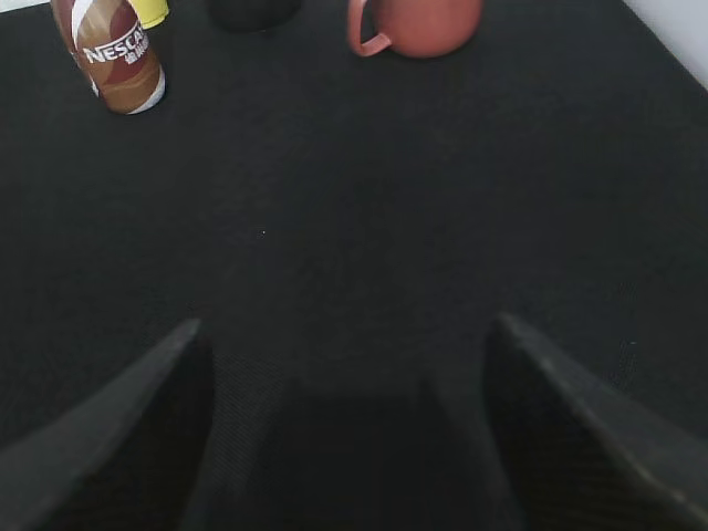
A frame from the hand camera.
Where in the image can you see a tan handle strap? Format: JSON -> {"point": null}
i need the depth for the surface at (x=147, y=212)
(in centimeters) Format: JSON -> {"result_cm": 29.6}
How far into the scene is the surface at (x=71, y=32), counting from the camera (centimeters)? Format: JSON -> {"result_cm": 29.4}
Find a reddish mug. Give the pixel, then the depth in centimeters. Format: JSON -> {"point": [416, 21], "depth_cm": 32.3}
